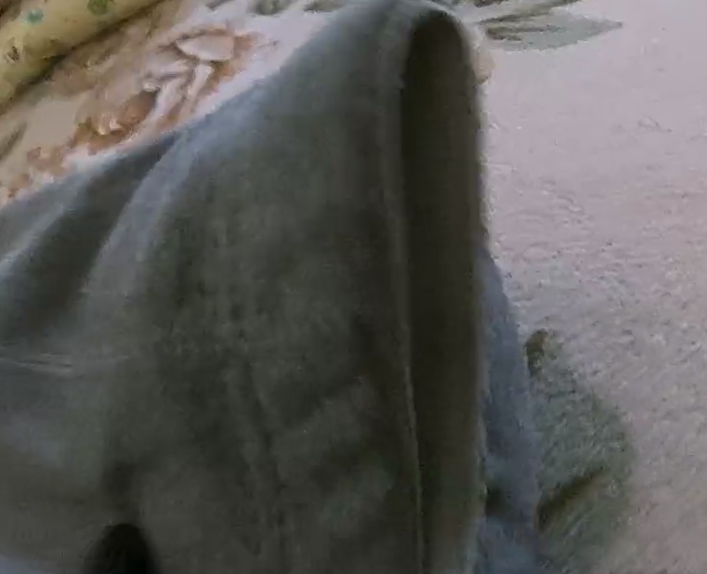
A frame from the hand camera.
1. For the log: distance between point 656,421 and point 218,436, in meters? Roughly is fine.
0.09 metres.
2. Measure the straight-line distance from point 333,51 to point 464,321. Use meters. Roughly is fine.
0.05 metres.
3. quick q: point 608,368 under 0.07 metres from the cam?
No.
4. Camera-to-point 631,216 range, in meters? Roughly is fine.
0.14 metres.
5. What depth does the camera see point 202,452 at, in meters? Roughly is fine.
0.10 metres.
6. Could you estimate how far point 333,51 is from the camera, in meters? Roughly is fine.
0.10 metres.
